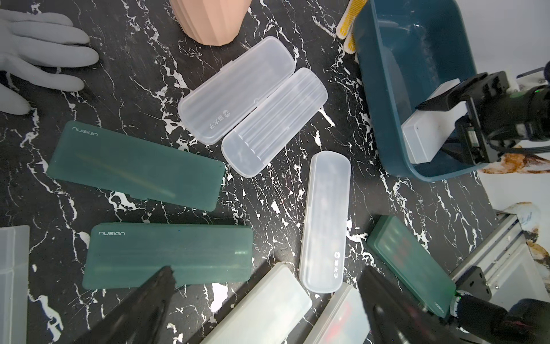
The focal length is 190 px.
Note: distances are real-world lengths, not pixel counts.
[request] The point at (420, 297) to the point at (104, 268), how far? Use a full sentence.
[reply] A straight line from the point at (420, 297) to the point at (104, 268) would be 49.8 cm long.
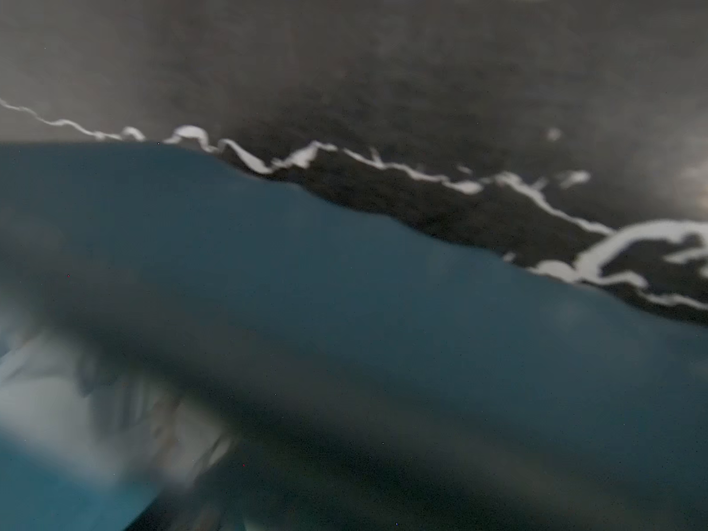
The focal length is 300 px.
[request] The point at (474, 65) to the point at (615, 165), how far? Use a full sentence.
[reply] A straight line from the point at (474, 65) to the point at (615, 165) would be 3.6 cm long.
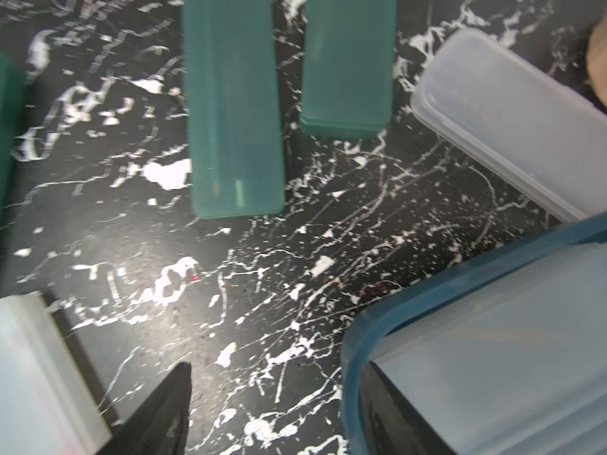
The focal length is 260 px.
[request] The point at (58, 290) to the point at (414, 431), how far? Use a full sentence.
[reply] A straight line from the point at (58, 290) to the point at (414, 431) would be 25.0 cm long.
